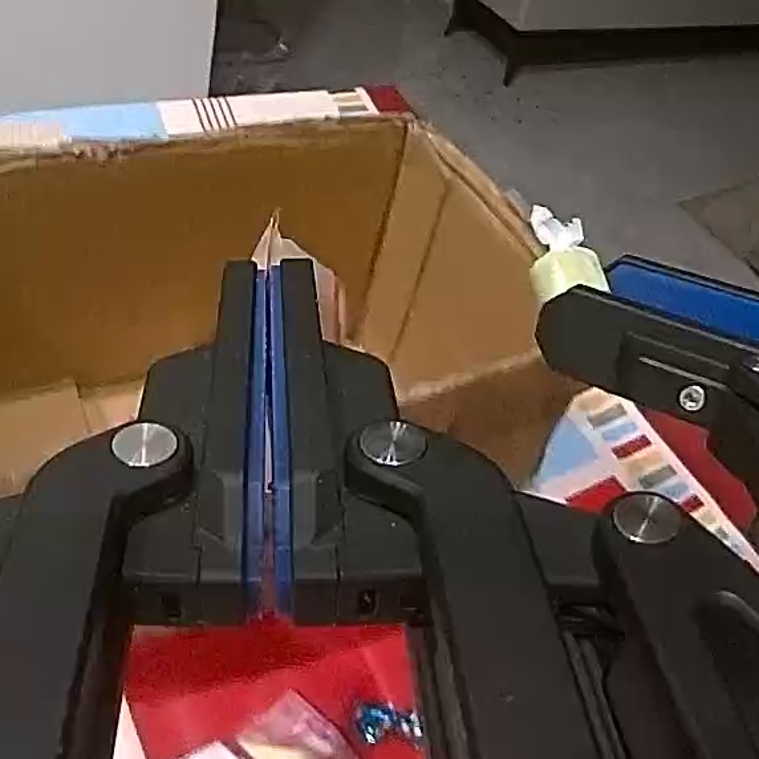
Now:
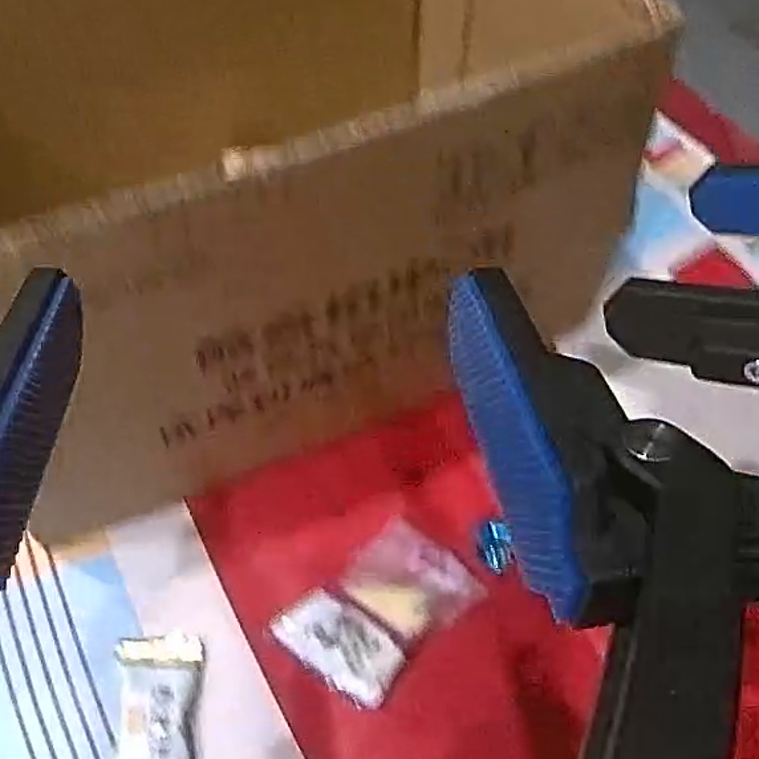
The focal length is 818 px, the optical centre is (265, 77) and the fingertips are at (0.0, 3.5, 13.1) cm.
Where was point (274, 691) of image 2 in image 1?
out of view
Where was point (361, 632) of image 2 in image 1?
out of view
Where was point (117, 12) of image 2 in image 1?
[112, 215]
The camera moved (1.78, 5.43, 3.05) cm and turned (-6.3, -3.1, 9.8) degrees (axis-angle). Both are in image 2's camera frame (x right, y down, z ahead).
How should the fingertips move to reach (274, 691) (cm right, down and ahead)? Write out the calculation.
Match in image 1: out of view, so can't triangulate
Estimated depth ≈ 19.9 cm
Right of the camera ≈ 0.3 cm
Down from the camera ≈ 18.9 cm
From the fingertips = (right, down, depth) − fingertips = (0.3, 18.9, 19.9) − (0.0, 3.5, 13.1) = (0.3, 15.4, 6.8) cm
Would closing now pinch that exact spot? no
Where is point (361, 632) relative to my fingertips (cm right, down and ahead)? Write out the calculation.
Match in image 1: out of view, so can't triangulate
Estimated depth ≈ 20.7 cm
Right of the camera ≈ 2.9 cm
Down from the camera ≈ 17.0 cm
From the fingertips = (right, down, depth) − fingertips = (2.9, 17.0, 20.7) − (0.0, 3.5, 13.1) = (2.9, 13.5, 7.6) cm
Would closing now pinch that exact spot? no
